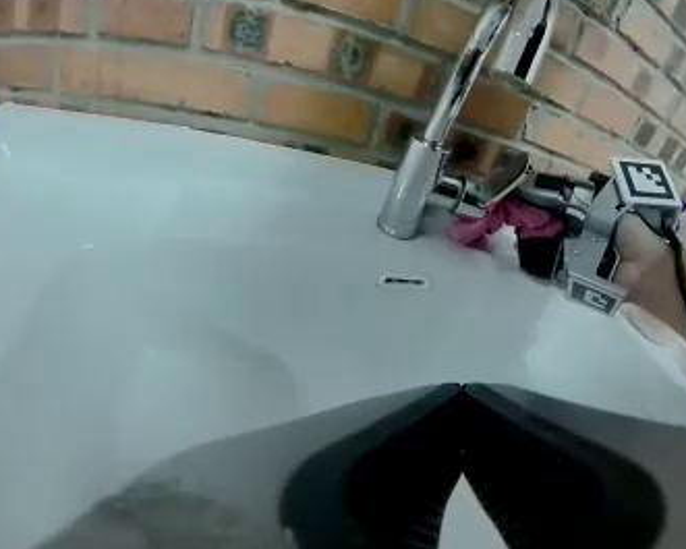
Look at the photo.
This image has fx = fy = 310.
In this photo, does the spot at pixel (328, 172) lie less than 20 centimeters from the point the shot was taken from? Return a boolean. False
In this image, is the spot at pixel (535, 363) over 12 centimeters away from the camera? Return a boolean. True
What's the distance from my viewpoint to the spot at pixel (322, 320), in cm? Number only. 27.6
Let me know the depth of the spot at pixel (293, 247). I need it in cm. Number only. 30.2
